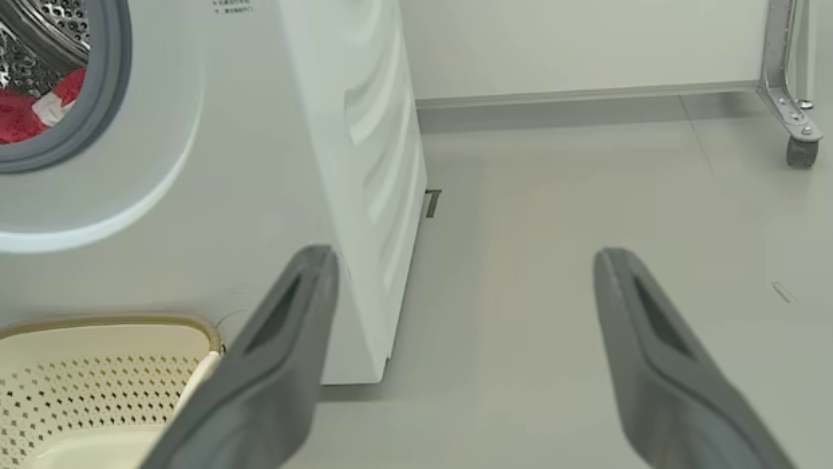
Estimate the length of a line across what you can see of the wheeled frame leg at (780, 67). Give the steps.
Actual span ≈ 25.6 cm
Endpoints: (768, 6), (800, 168)
Span in pixels = √((800 - 768)² + (168 - 6)²) = 165 px
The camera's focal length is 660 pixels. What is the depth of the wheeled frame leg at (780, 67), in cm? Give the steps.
Depth = focal length · actual span / span in pixels = 660 · 25.6 / 165 = 102.4 cm
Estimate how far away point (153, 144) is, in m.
0.55
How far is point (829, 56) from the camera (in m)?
1.29
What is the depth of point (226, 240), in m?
0.59
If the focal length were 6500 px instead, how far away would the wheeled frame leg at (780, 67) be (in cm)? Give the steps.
Depth = focal length · actual span / span in pixels = 6500 · 25.6 / 165 = 1008.5 cm
